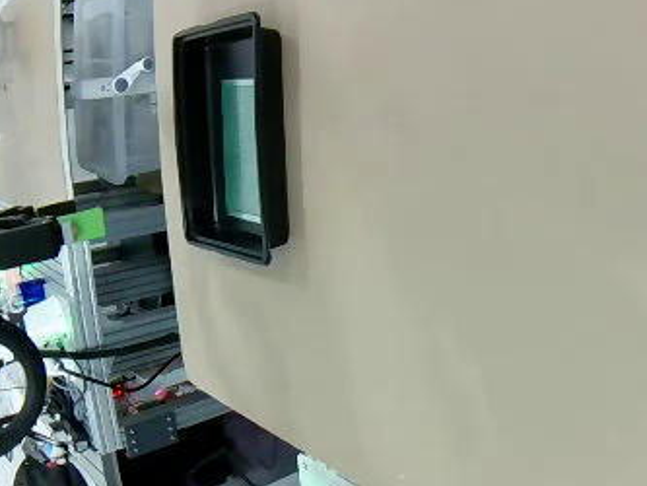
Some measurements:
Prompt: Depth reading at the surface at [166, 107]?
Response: Roughly 0.690m

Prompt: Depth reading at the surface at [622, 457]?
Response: Roughly 0.333m

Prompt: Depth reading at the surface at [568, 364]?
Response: Roughly 0.356m

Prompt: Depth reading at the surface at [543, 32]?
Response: Roughly 0.336m

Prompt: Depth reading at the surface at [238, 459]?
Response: Roughly 2.685m

